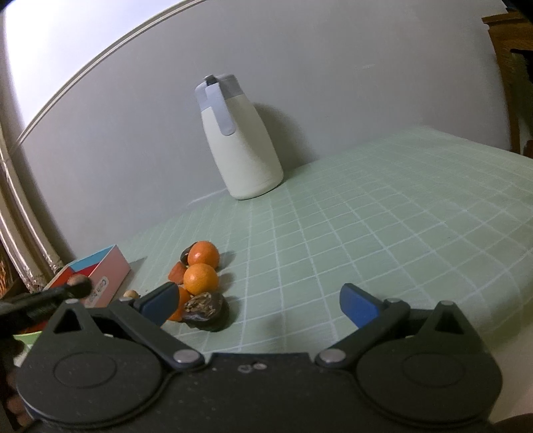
Prompt: Held up at the same distance, which would hide a larger area of the wall behind it, the dark wrinkled fruit near 206,311 or the white thermos jug?
Response: the white thermos jug

Prompt: If the dark wrinkled fruit near 206,311 and the white thermos jug were slid sideways until both sat on one line of sight from the camera, which would block the view of the other, the dark wrinkled fruit near 206,311 or the white thermos jug?
Response: the dark wrinkled fruit

